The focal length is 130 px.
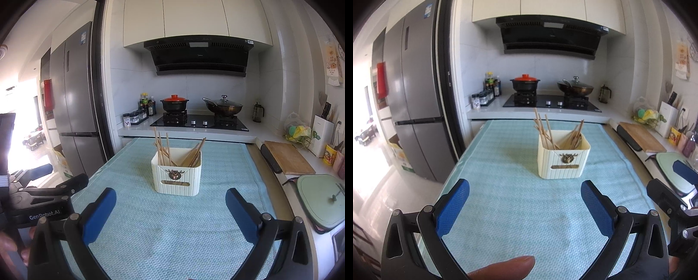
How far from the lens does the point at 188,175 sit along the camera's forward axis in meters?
0.397

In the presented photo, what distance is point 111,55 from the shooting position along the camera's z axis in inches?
29.40

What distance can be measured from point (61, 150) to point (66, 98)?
0.897m

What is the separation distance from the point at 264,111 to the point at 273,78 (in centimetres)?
33.4

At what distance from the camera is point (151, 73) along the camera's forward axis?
4.127 feet

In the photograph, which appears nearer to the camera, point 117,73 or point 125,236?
point 125,236

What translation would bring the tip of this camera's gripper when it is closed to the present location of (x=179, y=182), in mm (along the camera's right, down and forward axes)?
(28, 71, 288)

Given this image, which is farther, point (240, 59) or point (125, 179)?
point (240, 59)

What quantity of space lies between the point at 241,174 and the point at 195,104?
977 millimetres

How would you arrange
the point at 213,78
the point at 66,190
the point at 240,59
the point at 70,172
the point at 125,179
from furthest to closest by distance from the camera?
the point at 70,172 → the point at 213,78 → the point at 240,59 → the point at 125,179 → the point at 66,190

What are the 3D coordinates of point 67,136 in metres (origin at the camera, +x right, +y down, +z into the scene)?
(-1.166, -0.141, 1.159)

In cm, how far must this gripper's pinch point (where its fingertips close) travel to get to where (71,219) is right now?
9.7

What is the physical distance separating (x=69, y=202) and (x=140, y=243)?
0.937 ft

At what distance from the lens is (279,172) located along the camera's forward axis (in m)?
0.409

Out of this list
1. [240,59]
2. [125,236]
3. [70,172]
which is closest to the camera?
[125,236]

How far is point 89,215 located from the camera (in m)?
0.072

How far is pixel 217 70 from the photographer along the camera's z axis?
1019 millimetres

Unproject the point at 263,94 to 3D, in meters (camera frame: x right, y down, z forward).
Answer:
(0.885, -0.521, 0.952)

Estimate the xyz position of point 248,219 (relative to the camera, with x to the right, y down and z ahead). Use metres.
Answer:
(0.056, 0.051, 0.074)

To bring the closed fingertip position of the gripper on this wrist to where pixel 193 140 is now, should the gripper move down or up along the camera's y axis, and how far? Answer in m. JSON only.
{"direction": "up", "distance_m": 0.090}

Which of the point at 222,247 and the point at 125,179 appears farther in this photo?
the point at 125,179

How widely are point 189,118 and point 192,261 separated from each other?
1084 millimetres

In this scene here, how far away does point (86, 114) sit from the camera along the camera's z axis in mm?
931

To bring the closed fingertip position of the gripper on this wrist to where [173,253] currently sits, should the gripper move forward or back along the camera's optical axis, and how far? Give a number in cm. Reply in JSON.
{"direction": "forward", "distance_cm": 12.7}

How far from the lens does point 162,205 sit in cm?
40.6

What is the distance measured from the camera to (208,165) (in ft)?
1.964

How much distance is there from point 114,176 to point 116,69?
2.717 feet
